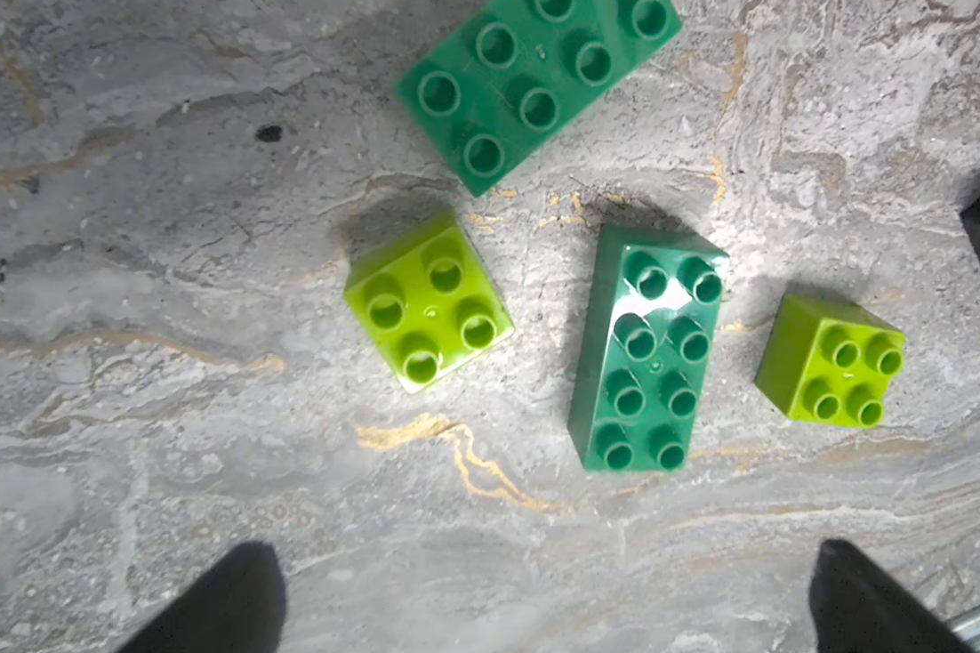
Question: sideways offset the lime brick at pixel [421, 293] vs gripper
[cm] A rough figure will do.
Answer: left by 3

Question: How far must you still advance to be level with the dark-green rectangular plastic brick at pixel [581, 21]? [cm] A rough figure will do.
Answer: 8

Question: Give the two-axis move, ignoring depth, that centers the gripper on the dark-green rectangular plastic brick at pixel [581, 21]. [cm] A rough figure will do.
Answer: right by 1 and up by 7

